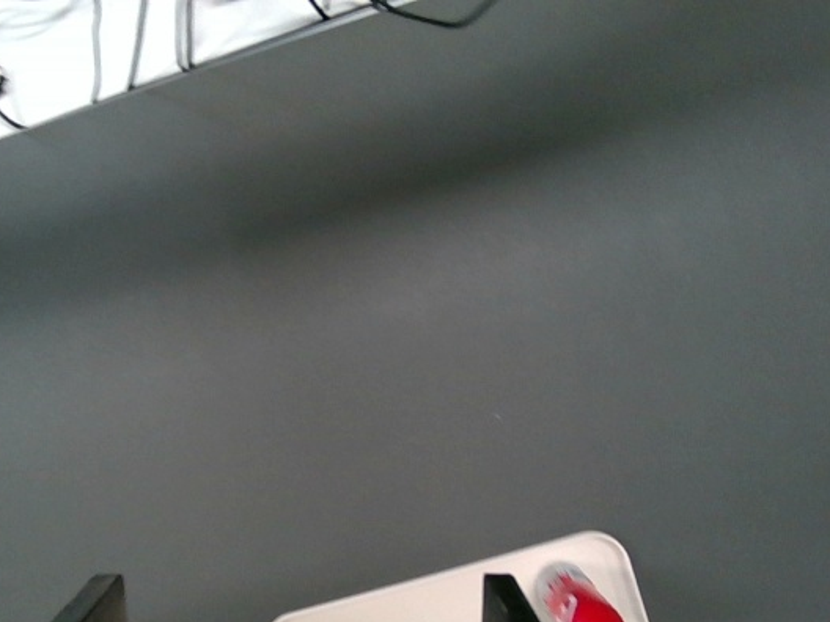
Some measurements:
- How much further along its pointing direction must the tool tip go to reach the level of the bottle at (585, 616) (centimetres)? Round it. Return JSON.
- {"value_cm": 34}
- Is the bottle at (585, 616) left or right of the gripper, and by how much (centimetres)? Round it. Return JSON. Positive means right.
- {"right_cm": 22}
